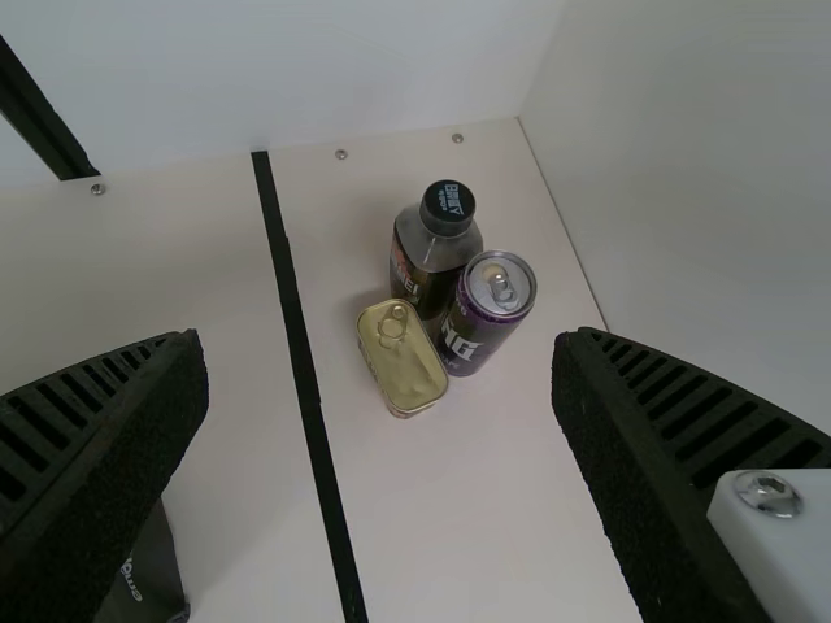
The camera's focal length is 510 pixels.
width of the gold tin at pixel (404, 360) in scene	5.9 centimetres
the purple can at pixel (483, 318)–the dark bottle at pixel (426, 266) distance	6.9 centimetres
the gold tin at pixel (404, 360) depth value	44.7 centimetres
